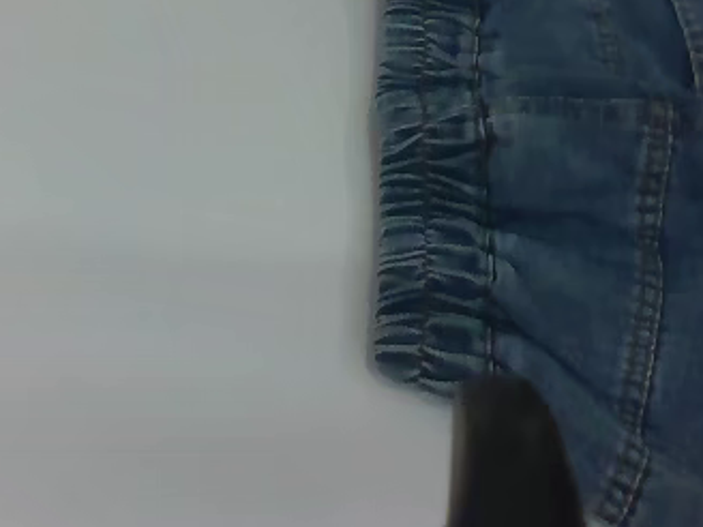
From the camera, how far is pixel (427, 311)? roughly 48.7 cm
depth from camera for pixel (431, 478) roughly 47.2 cm
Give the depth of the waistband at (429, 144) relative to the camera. roughly 52.0 cm
